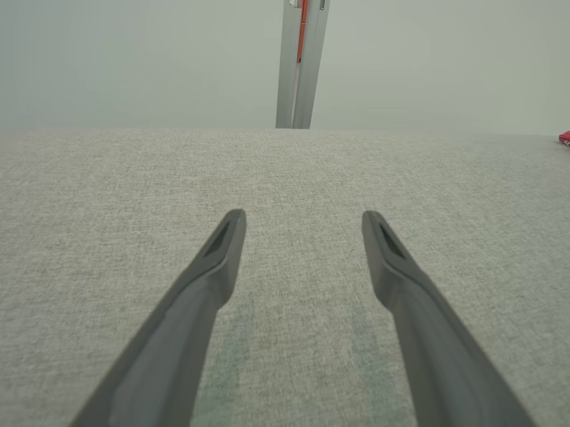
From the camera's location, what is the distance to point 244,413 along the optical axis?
0.096 meters

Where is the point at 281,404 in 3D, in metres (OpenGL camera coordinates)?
(-0.001, -0.064, -0.098)

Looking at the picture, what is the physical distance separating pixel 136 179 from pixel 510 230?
247 millimetres

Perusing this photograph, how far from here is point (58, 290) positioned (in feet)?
0.403

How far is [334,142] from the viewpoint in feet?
0.905

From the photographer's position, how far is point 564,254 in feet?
0.554

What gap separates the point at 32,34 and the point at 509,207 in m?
0.662

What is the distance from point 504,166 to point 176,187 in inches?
11.56

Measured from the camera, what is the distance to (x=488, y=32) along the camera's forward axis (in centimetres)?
56.1

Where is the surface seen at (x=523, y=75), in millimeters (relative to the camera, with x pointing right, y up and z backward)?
(565, 327, -642)

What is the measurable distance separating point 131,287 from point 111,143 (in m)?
0.164

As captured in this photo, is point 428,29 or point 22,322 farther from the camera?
point 428,29

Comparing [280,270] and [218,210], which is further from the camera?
[218,210]

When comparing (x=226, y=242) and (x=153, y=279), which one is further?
(x=153, y=279)

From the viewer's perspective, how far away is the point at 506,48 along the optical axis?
0.591m

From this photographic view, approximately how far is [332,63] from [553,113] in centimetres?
65.5

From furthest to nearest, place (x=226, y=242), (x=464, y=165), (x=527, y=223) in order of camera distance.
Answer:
(x=464, y=165) > (x=527, y=223) > (x=226, y=242)

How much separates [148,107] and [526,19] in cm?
79.1

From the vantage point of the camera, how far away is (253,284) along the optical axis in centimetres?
13.4

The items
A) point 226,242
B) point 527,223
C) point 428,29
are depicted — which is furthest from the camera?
point 428,29

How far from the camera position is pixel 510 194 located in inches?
8.67

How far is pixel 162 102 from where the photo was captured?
53.5 cm

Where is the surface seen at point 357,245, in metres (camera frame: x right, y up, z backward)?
(0.040, -0.017, -0.159)
